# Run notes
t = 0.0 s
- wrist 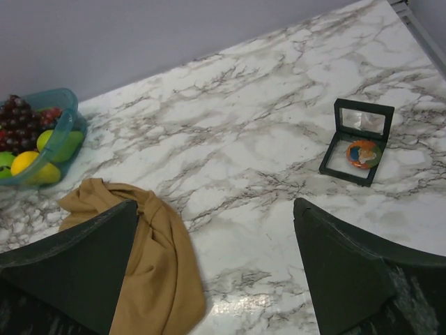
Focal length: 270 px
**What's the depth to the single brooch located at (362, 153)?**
approx. 36.8cm

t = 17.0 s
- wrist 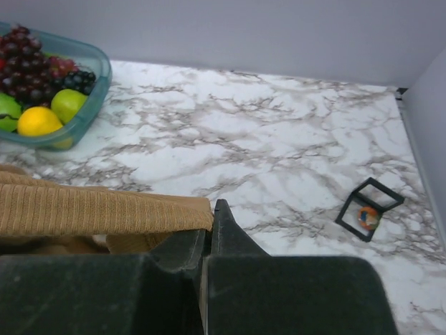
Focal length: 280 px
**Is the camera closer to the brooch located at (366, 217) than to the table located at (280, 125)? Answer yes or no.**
yes

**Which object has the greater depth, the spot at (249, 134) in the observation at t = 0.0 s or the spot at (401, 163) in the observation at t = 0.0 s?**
the spot at (249, 134) in the observation at t = 0.0 s

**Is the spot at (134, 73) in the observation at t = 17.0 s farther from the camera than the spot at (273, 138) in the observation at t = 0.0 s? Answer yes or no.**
yes

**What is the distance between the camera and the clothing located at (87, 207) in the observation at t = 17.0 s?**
approx. 9.3cm

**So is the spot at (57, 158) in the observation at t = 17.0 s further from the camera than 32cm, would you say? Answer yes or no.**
yes

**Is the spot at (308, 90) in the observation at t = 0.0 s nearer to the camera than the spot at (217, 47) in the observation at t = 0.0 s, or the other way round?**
the spot at (308, 90) in the observation at t = 0.0 s

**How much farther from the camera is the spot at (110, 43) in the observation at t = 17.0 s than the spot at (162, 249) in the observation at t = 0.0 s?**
26.5cm

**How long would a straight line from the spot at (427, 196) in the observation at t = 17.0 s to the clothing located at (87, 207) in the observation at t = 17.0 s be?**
approx. 67.7cm

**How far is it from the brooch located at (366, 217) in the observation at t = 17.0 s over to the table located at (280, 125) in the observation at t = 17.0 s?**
approx. 25.8cm

